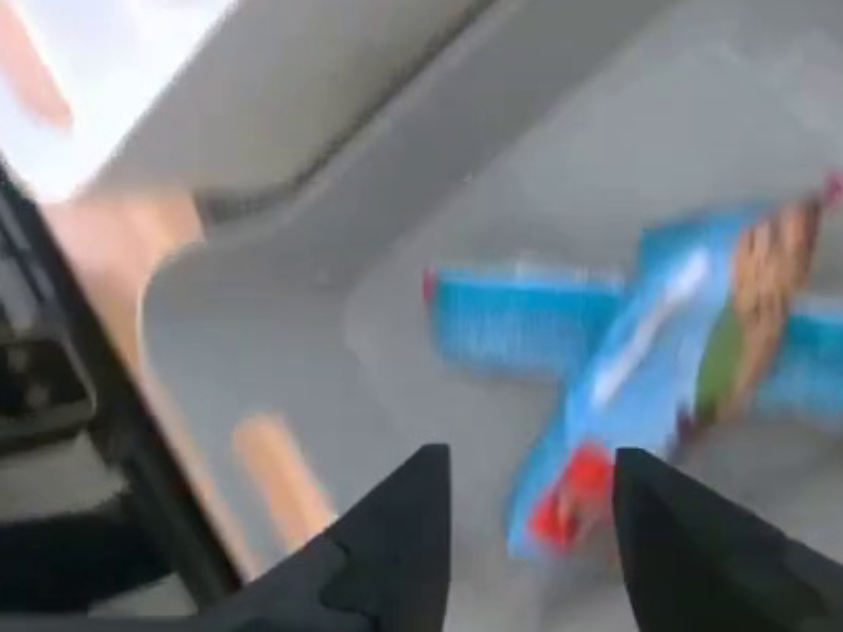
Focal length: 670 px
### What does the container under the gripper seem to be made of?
It seems to be made of smooth grey plastic.

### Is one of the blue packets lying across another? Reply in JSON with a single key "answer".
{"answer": "yes"}

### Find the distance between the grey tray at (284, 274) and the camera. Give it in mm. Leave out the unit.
198

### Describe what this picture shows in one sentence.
A blurry view past two dark gripper fingers shows two blue packets crossed over each other in a grey container, with a wooden-looking surface and dark objects off to the left.

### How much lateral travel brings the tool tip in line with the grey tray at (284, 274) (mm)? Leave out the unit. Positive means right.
-66

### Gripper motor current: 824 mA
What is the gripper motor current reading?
The gripper motor current reads 824 mA.

